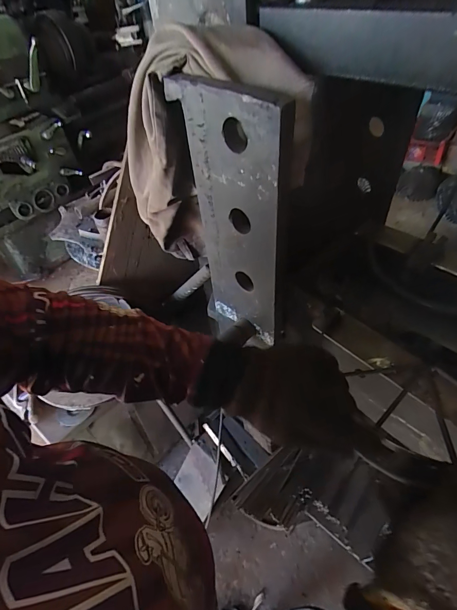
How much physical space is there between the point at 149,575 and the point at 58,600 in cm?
7.2

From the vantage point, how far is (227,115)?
0.310 m

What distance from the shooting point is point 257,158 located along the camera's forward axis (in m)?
0.312

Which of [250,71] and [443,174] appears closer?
[250,71]

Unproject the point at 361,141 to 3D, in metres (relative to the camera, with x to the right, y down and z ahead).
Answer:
(0.209, -0.256, 0.541)

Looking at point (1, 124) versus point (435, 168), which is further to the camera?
point (435, 168)

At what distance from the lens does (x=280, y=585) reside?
101.8 cm

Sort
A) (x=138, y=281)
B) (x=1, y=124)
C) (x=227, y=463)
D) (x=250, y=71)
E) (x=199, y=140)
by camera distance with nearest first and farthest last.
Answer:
(x=250, y=71) → (x=199, y=140) → (x=138, y=281) → (x=227, y=463) → (x=1, y=124)

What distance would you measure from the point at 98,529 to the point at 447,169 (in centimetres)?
258.5

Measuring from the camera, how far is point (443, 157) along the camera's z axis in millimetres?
2126

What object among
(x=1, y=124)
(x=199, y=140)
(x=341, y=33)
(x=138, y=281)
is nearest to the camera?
(x=341, y=33)

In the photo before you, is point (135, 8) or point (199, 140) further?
point (135, 8)

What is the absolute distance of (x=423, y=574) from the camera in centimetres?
24.3

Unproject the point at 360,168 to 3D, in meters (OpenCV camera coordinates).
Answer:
(0.217, -0.225, 0.568)

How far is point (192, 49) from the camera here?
31.0cm

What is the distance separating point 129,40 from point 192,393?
2.161 m

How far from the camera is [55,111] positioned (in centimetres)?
169.2

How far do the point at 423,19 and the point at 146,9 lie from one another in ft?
6.538

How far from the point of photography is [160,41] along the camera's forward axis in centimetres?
32.4

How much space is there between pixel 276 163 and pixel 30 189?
1.880m

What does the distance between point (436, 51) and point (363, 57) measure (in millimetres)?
55

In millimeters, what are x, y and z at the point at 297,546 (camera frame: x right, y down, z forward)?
(214, 748, 1068)

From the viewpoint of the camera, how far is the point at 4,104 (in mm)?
1564
